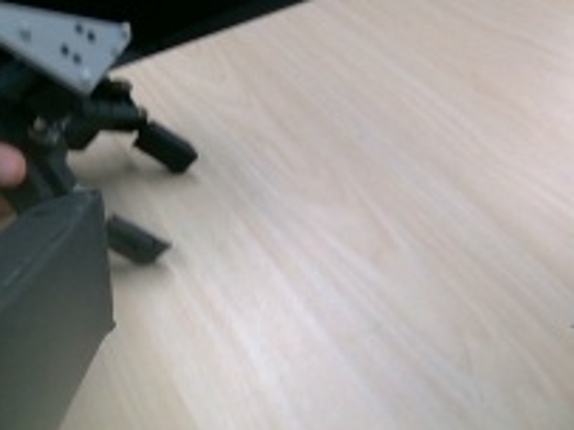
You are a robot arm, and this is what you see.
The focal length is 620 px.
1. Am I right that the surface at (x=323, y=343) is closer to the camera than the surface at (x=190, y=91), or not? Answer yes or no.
yes
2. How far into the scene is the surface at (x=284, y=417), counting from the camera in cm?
about 30.6 cm
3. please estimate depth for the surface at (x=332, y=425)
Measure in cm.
about 30.2 cm
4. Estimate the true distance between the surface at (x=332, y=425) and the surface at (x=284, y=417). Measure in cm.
about 2.4 cm
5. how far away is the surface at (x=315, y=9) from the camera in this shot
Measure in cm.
about 57.1 cm
